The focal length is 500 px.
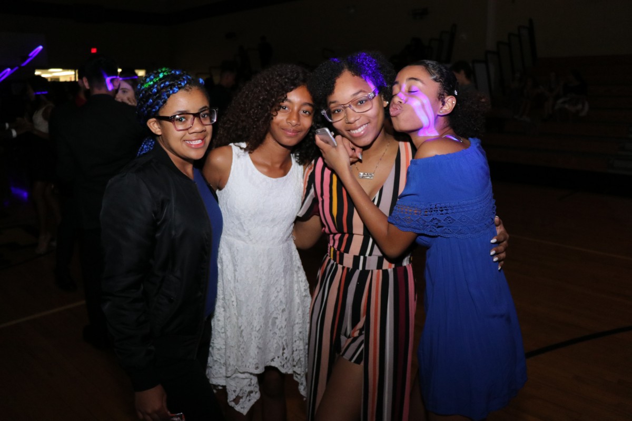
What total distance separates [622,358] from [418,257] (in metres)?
2.19

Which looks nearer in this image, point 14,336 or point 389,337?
point 389,337

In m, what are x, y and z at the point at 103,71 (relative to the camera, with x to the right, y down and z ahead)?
(-1.25, -0.82, 2.92)

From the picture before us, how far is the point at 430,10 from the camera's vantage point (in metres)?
12.3

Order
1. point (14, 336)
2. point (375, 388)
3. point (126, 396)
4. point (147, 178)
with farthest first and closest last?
1. point (14, 336)
2. point (126, 396)
3. point (375, 388)
4. point (147, 178)

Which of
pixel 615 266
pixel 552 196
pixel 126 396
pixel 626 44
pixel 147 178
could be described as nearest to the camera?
pixel 147 178

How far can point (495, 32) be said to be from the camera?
11.5 metres

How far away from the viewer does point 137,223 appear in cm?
132

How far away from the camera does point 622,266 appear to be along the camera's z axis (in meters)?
4.55

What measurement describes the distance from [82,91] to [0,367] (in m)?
2.28

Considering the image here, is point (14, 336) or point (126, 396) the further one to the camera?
point (14, 336)

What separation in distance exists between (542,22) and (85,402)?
12.2 metres

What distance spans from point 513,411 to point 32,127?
4332 millimetres

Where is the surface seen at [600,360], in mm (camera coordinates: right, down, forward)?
(1711, 906, 2994)

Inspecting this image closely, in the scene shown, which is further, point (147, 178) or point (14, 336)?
point (14, 336)

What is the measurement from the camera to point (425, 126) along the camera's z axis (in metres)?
1.50

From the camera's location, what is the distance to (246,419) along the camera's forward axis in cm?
197

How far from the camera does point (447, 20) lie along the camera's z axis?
12039 millimetres

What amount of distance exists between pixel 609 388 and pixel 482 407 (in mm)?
1731

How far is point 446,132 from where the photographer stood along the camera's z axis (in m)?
1.54

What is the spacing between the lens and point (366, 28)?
13891mm

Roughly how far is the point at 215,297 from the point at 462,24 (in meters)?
11.8

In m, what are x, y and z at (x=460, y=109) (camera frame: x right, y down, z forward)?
(0.46, -0.32, 1.58)
